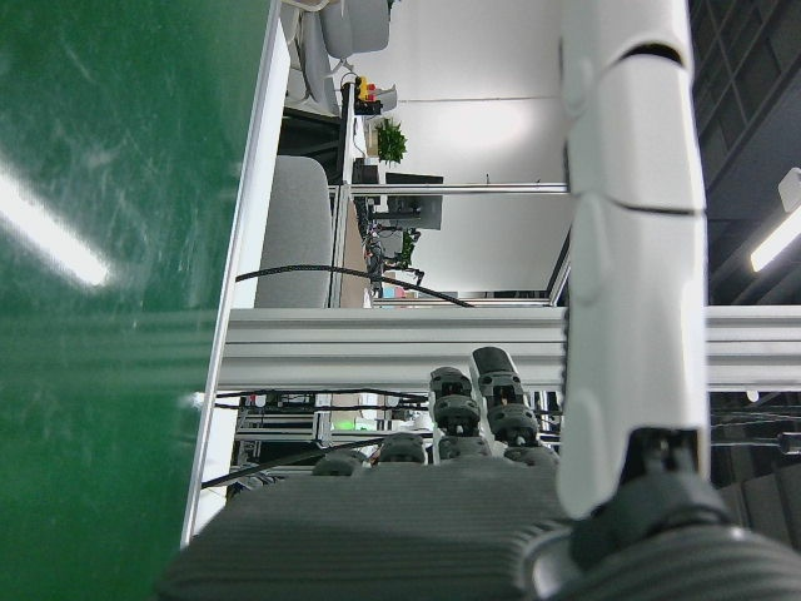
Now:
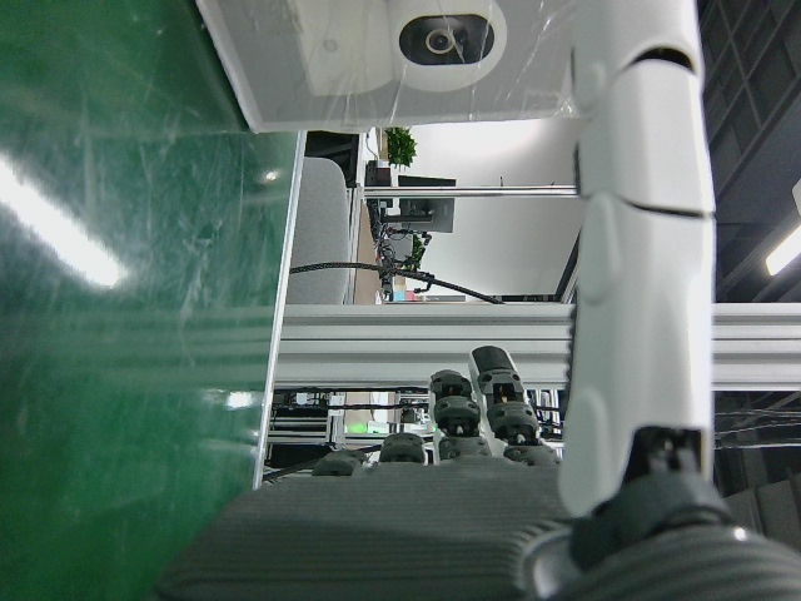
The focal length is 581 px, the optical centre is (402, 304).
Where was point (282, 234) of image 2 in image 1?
[227, 239]
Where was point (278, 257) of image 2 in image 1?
[222, 261]
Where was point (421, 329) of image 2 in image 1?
[378, 330]
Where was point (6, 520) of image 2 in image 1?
out of view
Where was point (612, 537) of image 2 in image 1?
on the gripper
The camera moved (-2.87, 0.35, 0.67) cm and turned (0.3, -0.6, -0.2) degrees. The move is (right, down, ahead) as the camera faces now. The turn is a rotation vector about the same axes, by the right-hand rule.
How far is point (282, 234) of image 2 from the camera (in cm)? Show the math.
In image 1: (227, 239)
Lens distortion: small
Without the rotation = (227, 239) rotated by (-0.3, 0.6, 0.2) degrees = (234, 242)
Disparity in x = 234 − 282 = -48 px
Pixels from centre = 234 − 402 = -168 px
Depth = (focal length × move right − pixels from centre × move ahead) / disparity = (581 × (-2.87) − (-168) × 0.67) / (-48) = (-1667.47 − (-112.56)) / (-48) = -1554.91 / (-48) = 32.4 cm
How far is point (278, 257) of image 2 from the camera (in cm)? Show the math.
In image 1: (222, 261)
Lens distortion: small
Without the rotation = (222, 261) rotated by (-0.3, 0.6, 0.2) degrees = (229, 264)
Disparity in x = 229 − 278 = -49 px
Pixels from centre = 229 − 402 = -173 px
Depth = (focal length × move right − pixels from centre × move ahead) / disparity = (581 × (-2.87) − (-173) × 0.67) / (-49) = (-1667.47 − (-115.91)) / (-49) = -1551.56 / (-49) = 31.7 cm
